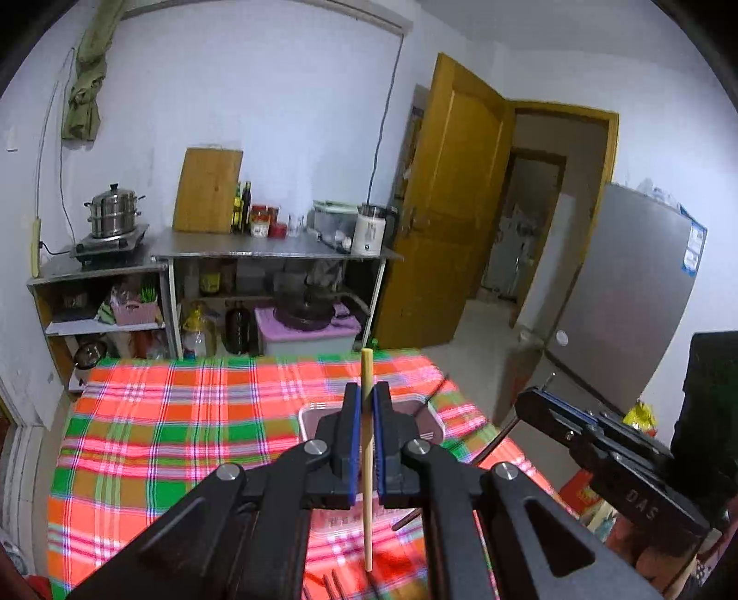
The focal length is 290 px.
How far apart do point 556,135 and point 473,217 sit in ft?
5.824

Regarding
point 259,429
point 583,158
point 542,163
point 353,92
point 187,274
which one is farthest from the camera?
point 542,163

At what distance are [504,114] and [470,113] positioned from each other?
0.381 meters

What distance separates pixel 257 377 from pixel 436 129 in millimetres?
1483

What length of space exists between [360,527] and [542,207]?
12.336 ft

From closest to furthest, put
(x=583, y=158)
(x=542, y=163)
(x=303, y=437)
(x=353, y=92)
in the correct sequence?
(x=303, y=437), (x=353, y=92), (x=583, y=158), (x=542, y=163)

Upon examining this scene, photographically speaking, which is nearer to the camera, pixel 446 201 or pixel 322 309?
pixel 322 309

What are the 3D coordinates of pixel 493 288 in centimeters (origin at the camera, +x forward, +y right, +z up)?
(365.0, 171.0, 16.8)

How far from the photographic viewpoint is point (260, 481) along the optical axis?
6.3 centimetres

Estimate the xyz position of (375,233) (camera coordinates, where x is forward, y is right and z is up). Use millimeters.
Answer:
(1324, 30, 315)

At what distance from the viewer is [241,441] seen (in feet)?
1.099

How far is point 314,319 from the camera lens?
1.400 meters

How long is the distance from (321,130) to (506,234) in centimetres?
294.9

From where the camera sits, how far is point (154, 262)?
0.862 m

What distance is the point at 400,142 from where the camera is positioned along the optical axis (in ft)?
5.403

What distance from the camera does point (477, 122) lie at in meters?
1.420

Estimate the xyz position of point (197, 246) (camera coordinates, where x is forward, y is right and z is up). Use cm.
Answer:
(101.8, -71.3, 23.2)

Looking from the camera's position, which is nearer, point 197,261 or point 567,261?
point 197,261

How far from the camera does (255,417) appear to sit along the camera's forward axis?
15.44 inches

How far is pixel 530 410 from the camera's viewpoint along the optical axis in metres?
0.131

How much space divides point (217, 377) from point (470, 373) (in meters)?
1.814

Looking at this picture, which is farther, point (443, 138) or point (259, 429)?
point (443, 138)

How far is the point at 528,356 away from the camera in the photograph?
7.667 feet
